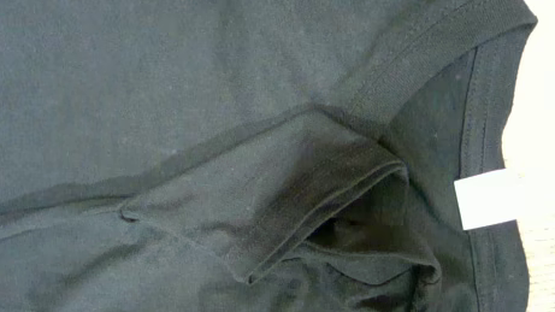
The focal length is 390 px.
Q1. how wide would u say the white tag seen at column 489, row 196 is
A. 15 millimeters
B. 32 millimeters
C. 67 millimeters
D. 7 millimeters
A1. B.

